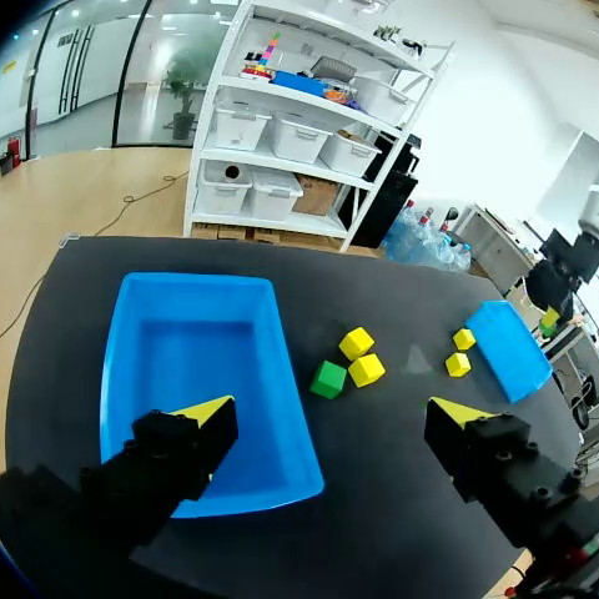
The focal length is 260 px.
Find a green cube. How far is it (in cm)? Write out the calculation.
Location: (327, 383)
Edge pixels: (322, 395), (336, 366)
Size in the image = sqrt((336 - 322)^2 + (395 - 366)^2) = 32 px
Actual size ≈ 3.8 cm
Depth = focal length * actual size / size in the image = 260 * 3.8 / 32 = 30.9 cm
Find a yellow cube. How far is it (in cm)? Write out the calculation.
Location: (366, 368)
Edge pixels: (352, 376), (379, 363)
Size in the image = sqrt((379 - 352)^2 + (376 - 363)^2) = 30 px
Actual size ≈ 3.8 cm
Depth = focal length * actual size / size in the image = 260 * 3.8 / 30 = 32.9 cm
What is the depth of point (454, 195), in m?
2.42
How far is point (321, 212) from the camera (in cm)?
177.2
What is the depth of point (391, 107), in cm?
117.1
